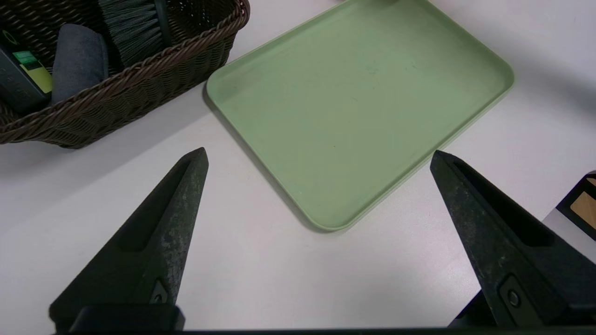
the surface at x=319, y=15 z distance from camera - 460 millimetres
the surface at x=274, y=293 camera depth - 312 millimetres
3D distance between the surface at x=82, y=136 and the surface at x=274, y=293 - 280 millimetres
